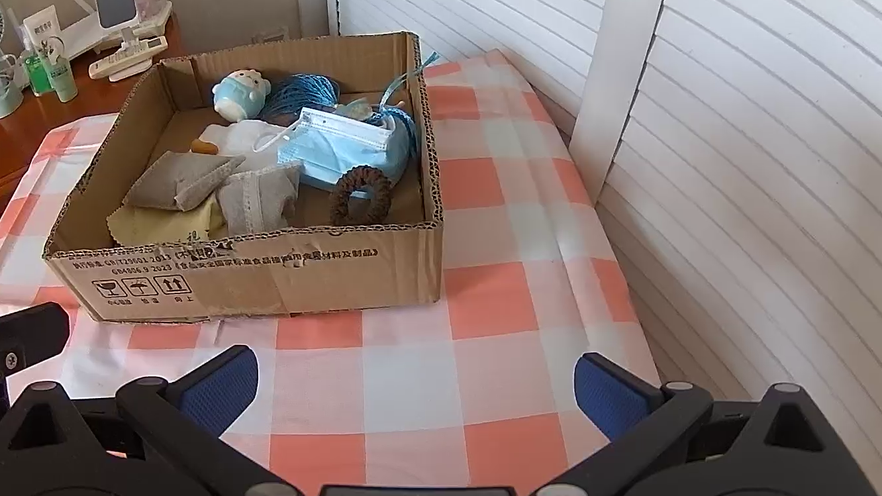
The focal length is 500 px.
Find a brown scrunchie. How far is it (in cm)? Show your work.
Location: (362, 177)
Edge pixels: (331, 196), (391, 196)
Size in the image = 391 − 331 = 60 px
True size ≈ 4.0 cm
Distance from the camera = focal length × true size ÷ size in the image = 500 × 4.0 ÷ 60 = 33.3 cm
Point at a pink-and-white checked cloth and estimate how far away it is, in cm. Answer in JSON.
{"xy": [454, 390], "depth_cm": 28.3}
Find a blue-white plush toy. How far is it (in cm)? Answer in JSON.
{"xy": [241, 94], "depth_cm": 39.9}
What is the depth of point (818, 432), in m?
0.060
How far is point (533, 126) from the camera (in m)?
0.450
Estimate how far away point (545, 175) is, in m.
0.404
